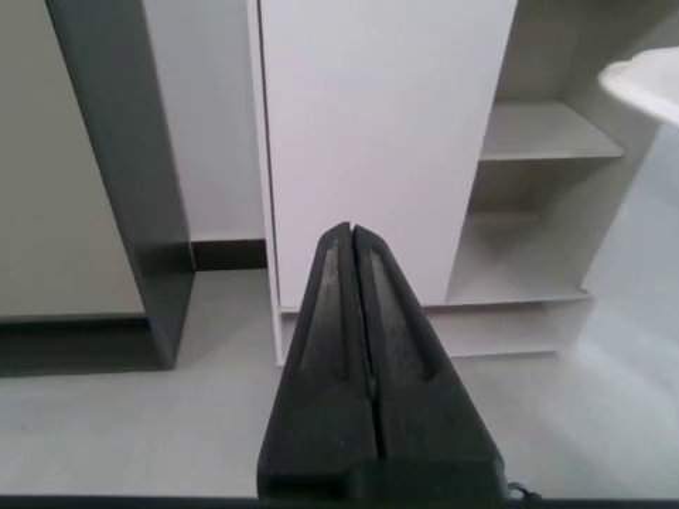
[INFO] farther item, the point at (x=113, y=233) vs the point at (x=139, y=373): The point at (x=139, y=373)
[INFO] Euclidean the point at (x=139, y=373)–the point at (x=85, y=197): 323 millimeters
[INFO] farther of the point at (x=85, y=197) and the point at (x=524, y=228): The point at (x=524, y=228)
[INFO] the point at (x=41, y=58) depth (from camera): 430 millimeters
